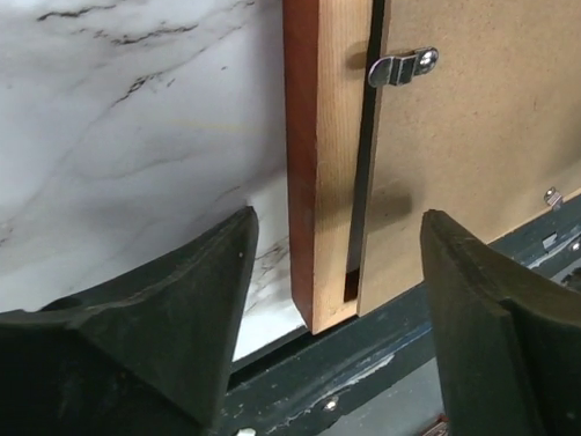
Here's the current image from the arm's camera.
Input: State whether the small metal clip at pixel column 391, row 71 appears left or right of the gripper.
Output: right
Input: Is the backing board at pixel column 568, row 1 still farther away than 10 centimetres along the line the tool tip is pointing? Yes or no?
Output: no
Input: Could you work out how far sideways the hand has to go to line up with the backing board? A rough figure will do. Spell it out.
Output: eight centimetres to the right
